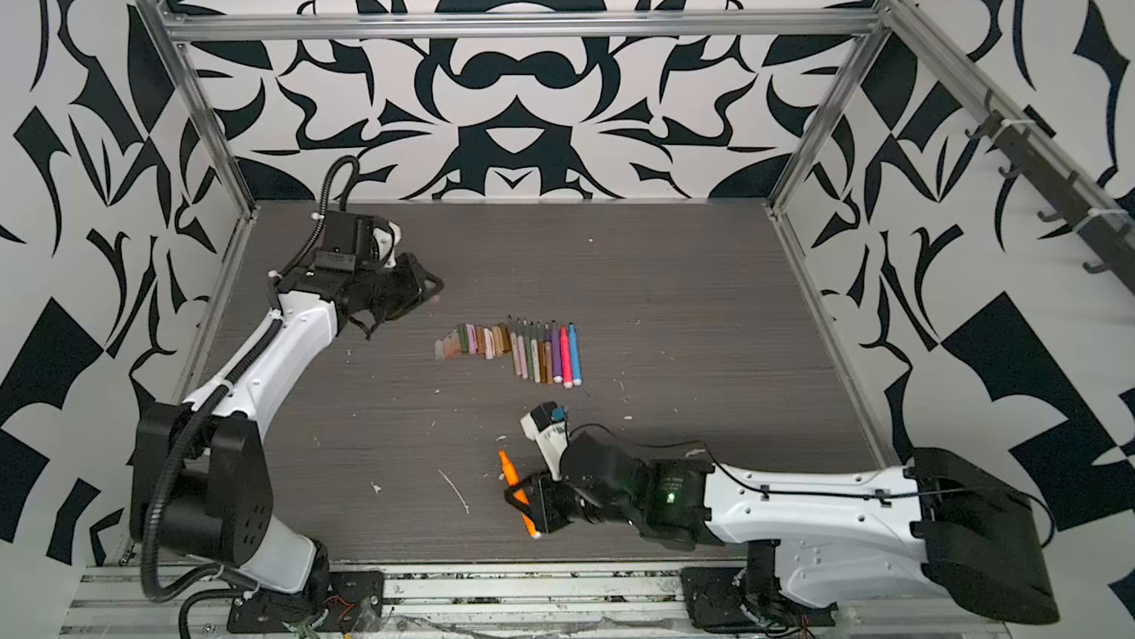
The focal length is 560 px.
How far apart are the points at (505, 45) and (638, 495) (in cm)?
75.9
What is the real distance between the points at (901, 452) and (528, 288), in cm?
67.8
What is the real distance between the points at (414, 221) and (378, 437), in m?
0.503
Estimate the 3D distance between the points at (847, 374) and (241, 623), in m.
1.052
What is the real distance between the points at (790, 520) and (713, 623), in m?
0.323
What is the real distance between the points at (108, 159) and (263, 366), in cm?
54.8
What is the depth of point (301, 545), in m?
0.632
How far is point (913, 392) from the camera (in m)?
0.903
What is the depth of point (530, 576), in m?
0.783
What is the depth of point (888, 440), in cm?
94.3
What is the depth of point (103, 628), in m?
0.732
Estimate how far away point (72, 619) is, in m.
0.745
